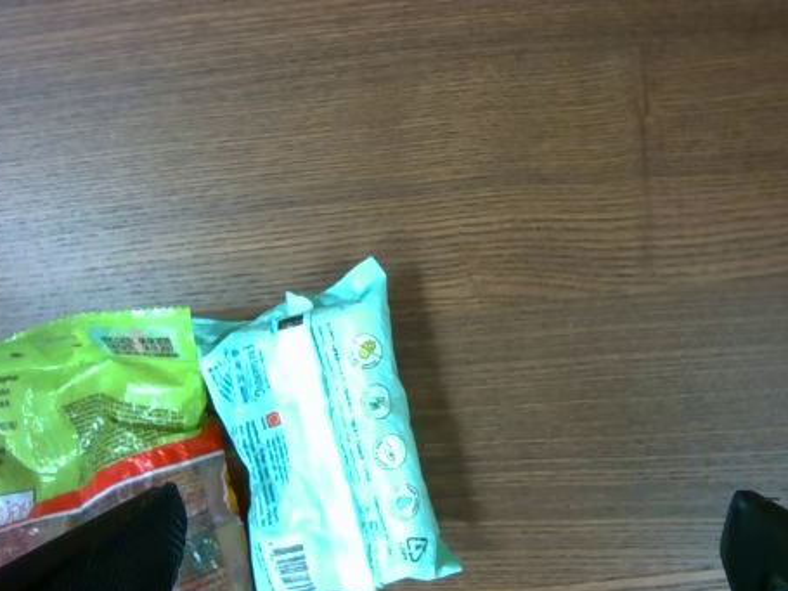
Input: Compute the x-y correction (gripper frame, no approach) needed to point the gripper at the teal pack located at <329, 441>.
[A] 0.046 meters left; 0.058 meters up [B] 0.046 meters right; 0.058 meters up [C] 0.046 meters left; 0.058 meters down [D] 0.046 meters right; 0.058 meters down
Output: C
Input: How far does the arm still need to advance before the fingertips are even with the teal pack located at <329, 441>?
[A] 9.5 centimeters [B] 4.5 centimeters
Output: A
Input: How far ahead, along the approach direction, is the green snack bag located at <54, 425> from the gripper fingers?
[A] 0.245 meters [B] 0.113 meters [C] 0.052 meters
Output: B
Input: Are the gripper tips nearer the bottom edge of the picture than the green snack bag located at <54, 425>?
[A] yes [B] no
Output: A
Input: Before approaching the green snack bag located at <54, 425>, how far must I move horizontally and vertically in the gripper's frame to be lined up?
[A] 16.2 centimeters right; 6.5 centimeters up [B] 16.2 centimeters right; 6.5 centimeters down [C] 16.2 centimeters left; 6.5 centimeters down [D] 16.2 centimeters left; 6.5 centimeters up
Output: C
